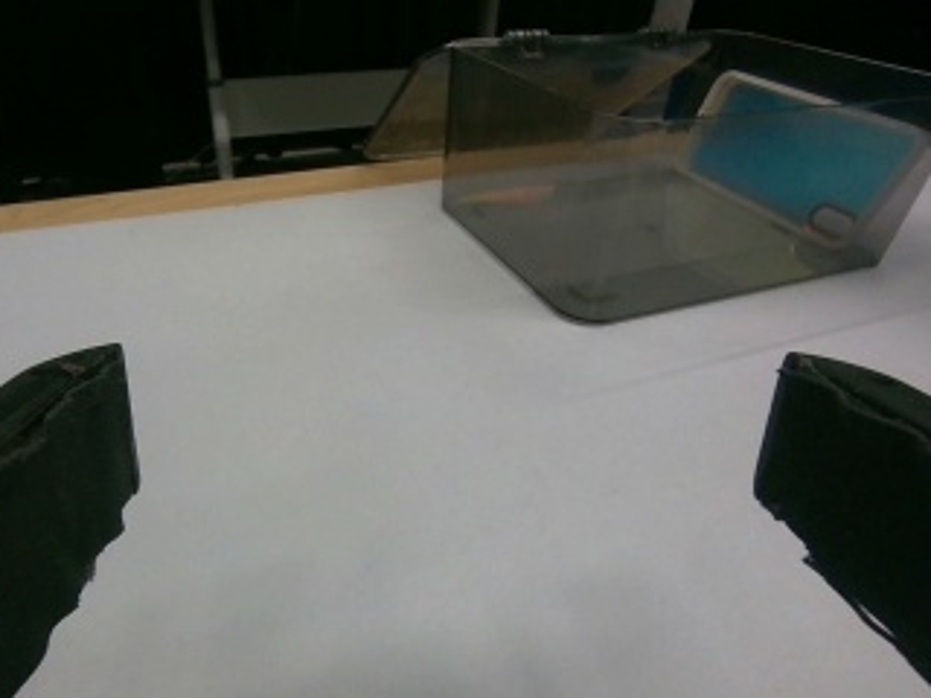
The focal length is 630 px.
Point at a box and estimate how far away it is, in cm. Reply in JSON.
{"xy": [685, 167], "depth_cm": 26.6}
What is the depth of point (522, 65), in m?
0.394
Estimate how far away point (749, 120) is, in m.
0.264
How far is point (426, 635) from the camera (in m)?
0.177
